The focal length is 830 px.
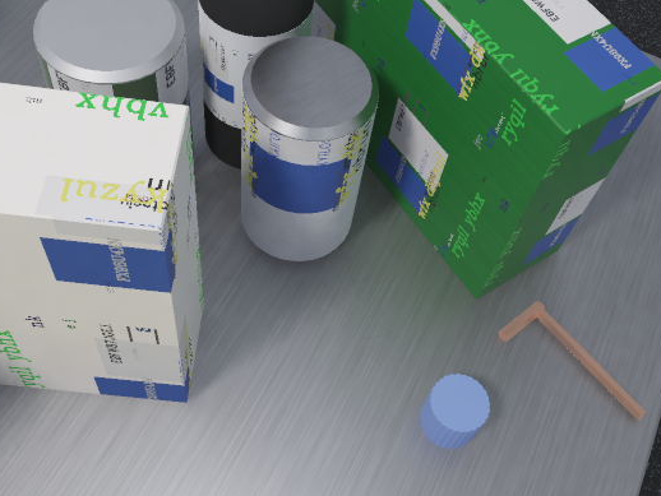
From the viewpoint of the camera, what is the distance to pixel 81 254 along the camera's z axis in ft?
1.010

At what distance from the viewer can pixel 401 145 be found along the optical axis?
18.74 inches

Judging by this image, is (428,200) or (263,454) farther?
(428,200)

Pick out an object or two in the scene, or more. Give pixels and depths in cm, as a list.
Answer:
- box [481, 87]: 38.5 cm
- can [304, 144]: 38.6 cm
- hex key [574, 351]: 46.7 cm
- cap [454, 411]: 41.9 cm

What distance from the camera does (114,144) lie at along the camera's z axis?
0.305 metres

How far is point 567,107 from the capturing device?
14.05 inches

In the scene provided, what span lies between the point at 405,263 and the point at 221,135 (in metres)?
0.133

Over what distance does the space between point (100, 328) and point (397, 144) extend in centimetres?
20.4

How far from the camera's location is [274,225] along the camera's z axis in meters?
0.451

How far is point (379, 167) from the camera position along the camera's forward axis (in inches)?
20.15

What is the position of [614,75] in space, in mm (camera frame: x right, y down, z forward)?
(127, -77, 369)

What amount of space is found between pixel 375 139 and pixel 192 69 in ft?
0.461

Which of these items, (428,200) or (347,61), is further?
(428,200)

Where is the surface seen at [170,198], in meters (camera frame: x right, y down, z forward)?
(-0.057, -0.018, 0.299)

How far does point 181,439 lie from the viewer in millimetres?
427

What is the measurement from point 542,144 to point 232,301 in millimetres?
196

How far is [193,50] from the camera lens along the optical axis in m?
0.561
